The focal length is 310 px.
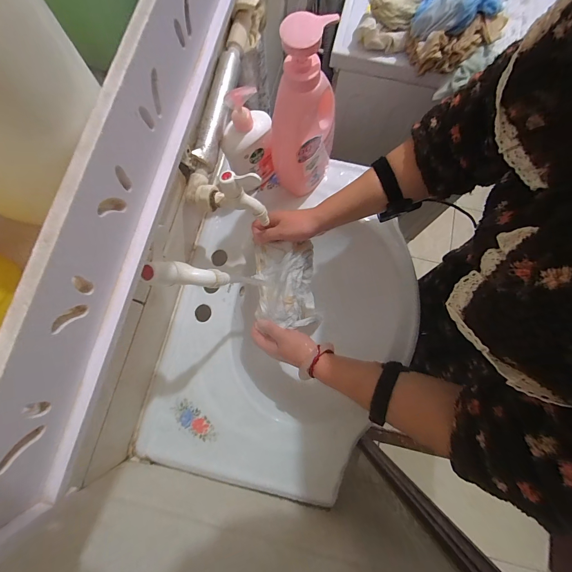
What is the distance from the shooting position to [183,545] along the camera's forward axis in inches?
13.24

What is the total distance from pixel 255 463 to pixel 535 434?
15.72 inches

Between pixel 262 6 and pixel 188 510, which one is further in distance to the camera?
pixel 262 6

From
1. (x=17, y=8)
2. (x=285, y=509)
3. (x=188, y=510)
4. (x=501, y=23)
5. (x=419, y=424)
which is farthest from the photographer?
(x=501, y=23)

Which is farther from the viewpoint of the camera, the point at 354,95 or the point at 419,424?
the point at 354,95

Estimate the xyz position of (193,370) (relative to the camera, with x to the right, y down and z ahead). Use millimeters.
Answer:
(-163, 149, 539)

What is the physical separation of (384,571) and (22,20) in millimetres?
559

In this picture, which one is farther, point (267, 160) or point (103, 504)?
point (267, 160)

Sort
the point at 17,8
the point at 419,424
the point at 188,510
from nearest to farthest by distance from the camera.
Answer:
the point at 17,8 < the point at 419,424 < the point at 188,510

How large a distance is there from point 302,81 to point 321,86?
30 millimetres

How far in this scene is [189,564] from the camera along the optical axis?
0.31m

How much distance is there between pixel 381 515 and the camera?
545 mm

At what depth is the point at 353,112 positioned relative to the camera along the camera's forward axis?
2.233 feet

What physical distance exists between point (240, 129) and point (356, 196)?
211mm

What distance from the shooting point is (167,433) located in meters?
0.52

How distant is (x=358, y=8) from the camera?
679 mm

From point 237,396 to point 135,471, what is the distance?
0.19 metres

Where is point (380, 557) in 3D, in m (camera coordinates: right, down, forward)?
(0.125, 0.361, 0.407)

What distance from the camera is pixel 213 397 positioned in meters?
0.54

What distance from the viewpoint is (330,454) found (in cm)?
50.4

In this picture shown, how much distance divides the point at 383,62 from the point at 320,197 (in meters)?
0.28

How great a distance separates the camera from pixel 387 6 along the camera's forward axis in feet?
1.75

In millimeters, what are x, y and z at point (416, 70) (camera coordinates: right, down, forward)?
(242, -398, 565)
